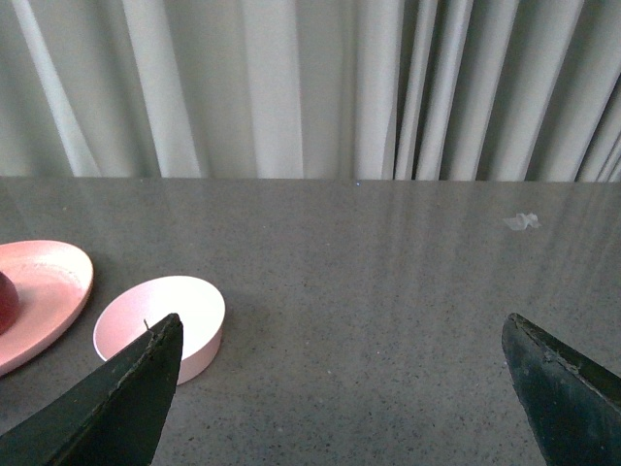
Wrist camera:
- Tell which is farther away: pixel (10, 203) or pixel (351, 236).
- Pixel (10, 203)
- How much further away from here is pixel (276, 143) than pixel (195, 298)?
- About 27.4 cm
- distance from pixel (276, 143) to pixel (195, 298)?
- About 36.5 cm
- I want to know how far pixel (355, 207) is from the camera.
- About 63.8 cm
